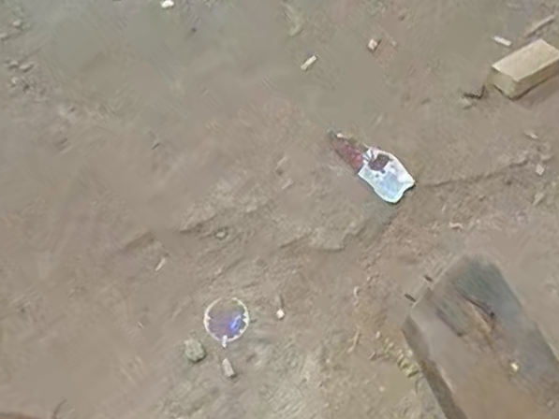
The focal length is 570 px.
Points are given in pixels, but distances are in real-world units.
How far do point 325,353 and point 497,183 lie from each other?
31.2 centimetres

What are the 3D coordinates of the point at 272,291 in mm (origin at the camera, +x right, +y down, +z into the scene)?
(-8, 101, 705)

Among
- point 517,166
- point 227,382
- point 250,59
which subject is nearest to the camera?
point 227,382

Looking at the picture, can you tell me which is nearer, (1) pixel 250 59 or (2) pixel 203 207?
(2) pixel 203 207

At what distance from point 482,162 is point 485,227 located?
0.097m

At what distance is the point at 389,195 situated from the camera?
2.416 feet

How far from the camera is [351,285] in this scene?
700mm

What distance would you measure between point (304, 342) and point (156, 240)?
0.216 meters

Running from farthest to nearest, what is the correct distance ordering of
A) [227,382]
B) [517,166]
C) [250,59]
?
[250,59]
[517,166]
[227,382]

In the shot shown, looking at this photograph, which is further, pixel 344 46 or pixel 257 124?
pixel 344 46

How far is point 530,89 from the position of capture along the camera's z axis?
2.548 ft

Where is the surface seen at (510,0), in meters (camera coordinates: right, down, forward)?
(0.370, -0.335, 0.903)

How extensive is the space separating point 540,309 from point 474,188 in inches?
6.93

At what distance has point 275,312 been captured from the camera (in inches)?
27.45

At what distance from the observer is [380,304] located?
684mm

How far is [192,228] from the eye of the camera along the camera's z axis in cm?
71.5

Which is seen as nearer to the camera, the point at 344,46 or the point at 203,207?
the point at 203,207

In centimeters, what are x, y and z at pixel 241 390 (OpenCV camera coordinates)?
(-4.4, 20.8, 66.2)

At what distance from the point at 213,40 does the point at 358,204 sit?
0.957 ft

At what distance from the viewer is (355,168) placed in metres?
0.755

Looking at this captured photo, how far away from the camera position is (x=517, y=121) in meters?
0.767

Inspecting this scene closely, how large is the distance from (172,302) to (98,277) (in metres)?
0.092

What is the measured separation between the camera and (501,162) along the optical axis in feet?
2.444
